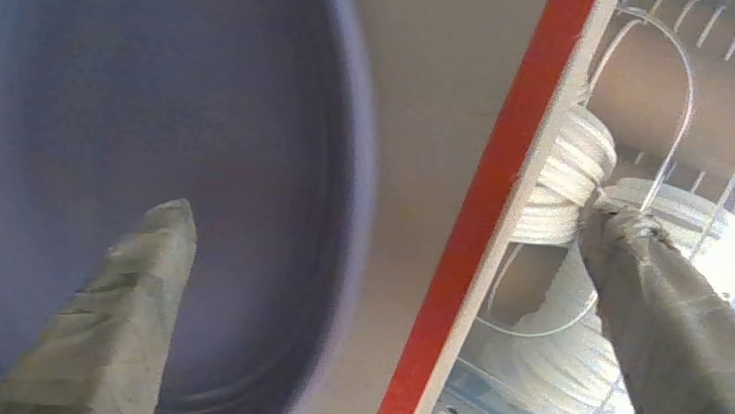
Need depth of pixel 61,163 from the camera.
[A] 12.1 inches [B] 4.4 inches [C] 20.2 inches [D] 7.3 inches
D
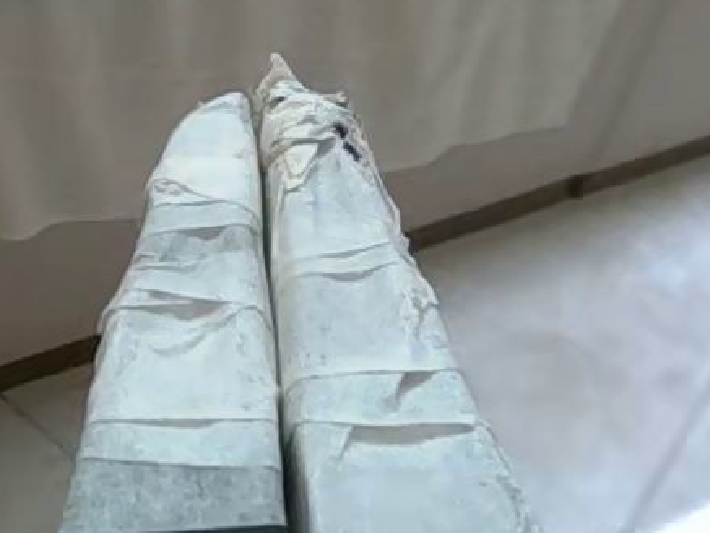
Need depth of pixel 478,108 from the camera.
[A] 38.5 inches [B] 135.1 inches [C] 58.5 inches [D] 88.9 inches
A
